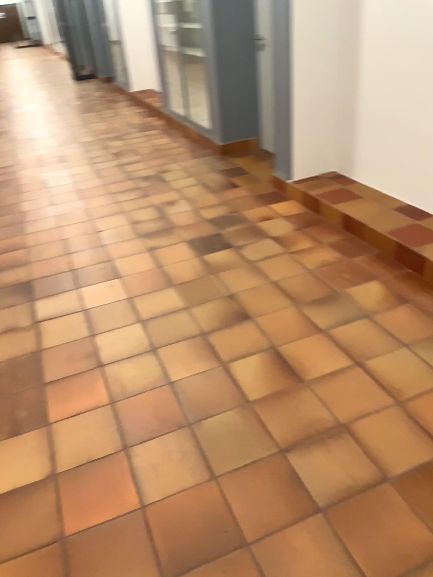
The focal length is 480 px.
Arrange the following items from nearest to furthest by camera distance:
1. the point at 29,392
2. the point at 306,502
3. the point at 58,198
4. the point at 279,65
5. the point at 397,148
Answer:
1. the point at 306,502
2. the point at 29,392
3. the point at 397,148
4. the point at 279,65
5. the point at 58,198

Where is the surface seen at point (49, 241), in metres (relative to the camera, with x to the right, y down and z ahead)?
(-1.17, -0.29, 3.40)

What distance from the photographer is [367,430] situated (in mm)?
1707

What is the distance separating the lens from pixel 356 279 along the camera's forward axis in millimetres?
2582

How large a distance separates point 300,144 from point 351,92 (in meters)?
0.50

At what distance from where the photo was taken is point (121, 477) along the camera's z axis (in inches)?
64.2

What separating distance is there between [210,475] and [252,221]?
2.09 metres

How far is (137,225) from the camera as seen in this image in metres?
3.50

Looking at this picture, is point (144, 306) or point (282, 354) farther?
point (144, 306)

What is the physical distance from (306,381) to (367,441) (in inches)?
14.3

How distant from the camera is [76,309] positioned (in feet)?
8.45

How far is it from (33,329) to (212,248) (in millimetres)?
1187

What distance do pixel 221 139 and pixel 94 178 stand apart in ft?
4.29

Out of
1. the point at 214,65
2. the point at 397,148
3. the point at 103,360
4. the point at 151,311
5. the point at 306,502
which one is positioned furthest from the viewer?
the point at 214,65

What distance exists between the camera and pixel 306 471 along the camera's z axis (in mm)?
1585

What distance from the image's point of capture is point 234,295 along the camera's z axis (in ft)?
8.41

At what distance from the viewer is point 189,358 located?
2.15 meters

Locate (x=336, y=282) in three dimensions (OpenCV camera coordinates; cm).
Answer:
(65, 0, 258)

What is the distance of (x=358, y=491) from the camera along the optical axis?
1504 mm

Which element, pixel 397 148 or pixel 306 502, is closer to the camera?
pixel 306 502

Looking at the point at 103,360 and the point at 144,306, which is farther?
the point at 144,306

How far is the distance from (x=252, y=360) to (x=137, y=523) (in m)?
0.84

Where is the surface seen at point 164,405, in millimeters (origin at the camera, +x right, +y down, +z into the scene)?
(-202, 491, 1908)
